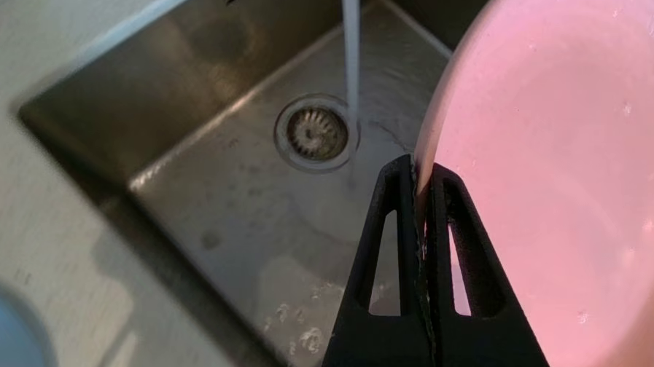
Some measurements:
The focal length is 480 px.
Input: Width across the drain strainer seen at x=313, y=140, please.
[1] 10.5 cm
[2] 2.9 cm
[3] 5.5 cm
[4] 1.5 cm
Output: 1
